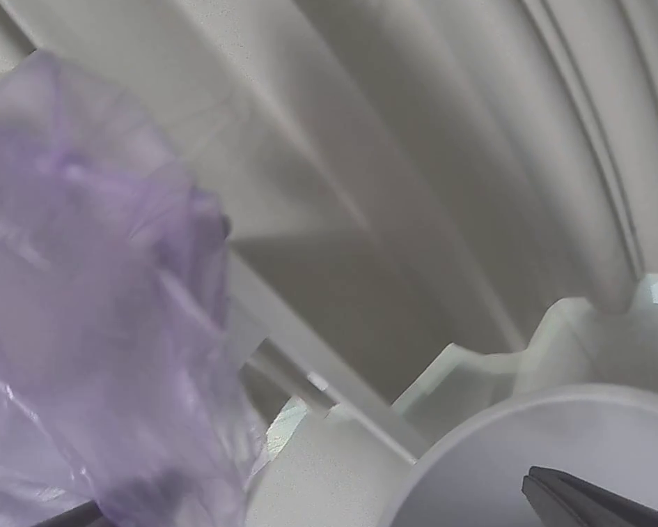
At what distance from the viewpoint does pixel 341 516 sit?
0.477 m

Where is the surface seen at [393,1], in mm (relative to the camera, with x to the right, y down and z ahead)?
(60, -262, 315)

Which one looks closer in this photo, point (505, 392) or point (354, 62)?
point (354, 62)

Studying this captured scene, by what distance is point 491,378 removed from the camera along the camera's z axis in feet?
1.677

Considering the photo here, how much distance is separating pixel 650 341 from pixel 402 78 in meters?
0.451

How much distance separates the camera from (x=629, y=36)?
26.1 cm

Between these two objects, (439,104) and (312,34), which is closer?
(312,34)

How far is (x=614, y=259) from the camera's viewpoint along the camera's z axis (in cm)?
36.7

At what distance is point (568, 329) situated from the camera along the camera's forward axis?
47.5cm

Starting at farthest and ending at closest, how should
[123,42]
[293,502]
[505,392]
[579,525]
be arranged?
[293,502] > [505,392] > [123,42] > [579,525]

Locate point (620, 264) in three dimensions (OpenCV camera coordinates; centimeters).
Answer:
(36.5, -0.6, 37.1)

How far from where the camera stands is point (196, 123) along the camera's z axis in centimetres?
40.0

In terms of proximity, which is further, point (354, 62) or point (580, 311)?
point (580, 311)

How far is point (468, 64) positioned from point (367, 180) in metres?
0.170

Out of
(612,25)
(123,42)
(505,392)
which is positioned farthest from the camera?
(505,392)

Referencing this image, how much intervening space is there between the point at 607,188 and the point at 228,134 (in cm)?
45.3

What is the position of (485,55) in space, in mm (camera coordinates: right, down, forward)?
(145, -200, 300)

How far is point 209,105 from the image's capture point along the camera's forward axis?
0.400 metres

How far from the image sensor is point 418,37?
1.078 ft

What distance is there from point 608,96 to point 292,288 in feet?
1.454

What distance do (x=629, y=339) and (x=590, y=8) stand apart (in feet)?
1.335

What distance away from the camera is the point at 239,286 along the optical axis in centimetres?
24.9

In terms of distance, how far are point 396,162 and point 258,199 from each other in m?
0.175
